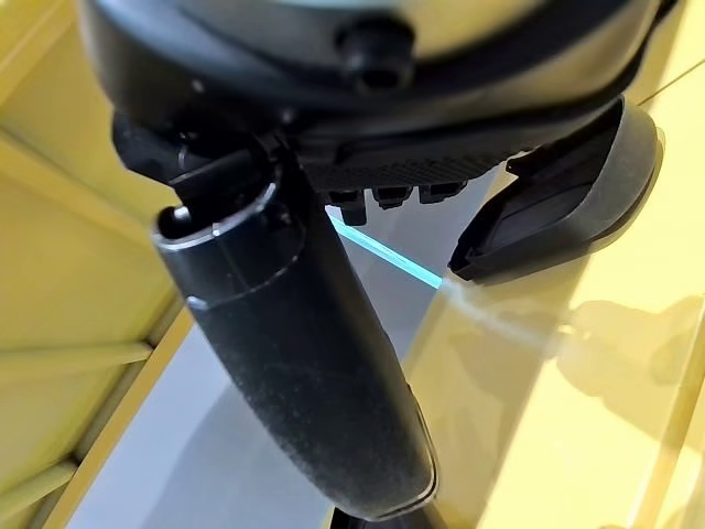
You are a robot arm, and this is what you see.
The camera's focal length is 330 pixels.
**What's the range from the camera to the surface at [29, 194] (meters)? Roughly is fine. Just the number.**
0.21

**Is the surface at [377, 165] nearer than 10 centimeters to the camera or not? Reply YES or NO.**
YES

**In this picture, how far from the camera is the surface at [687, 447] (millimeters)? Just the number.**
152

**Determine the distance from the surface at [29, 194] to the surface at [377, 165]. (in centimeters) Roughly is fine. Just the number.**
26

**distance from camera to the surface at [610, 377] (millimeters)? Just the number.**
207

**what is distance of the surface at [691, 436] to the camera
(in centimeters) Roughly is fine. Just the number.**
15

